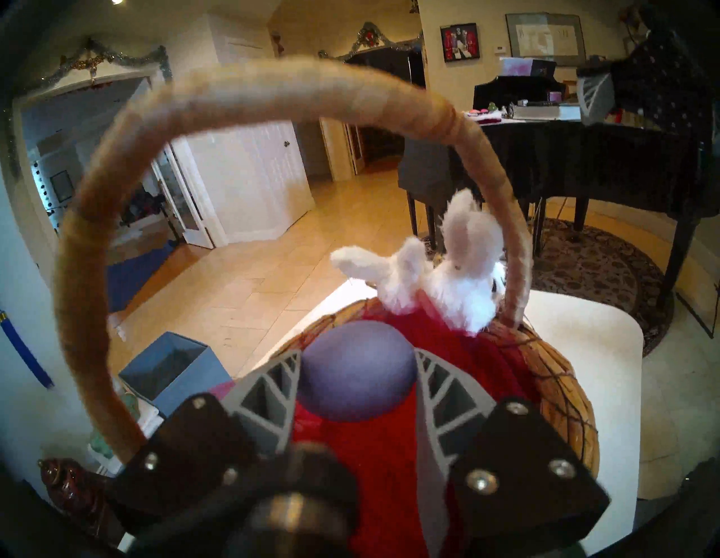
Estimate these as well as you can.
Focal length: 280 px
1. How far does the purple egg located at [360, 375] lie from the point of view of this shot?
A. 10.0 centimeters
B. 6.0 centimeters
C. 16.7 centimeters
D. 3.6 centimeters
A
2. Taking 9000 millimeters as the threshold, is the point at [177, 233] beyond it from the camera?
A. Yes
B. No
B
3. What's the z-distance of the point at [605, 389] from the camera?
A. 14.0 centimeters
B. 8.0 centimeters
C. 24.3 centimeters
C
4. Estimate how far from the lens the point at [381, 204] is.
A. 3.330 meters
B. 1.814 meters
A
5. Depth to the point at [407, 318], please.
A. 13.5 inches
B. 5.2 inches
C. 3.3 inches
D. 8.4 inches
D
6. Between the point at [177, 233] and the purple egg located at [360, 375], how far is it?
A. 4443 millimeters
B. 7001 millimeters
A
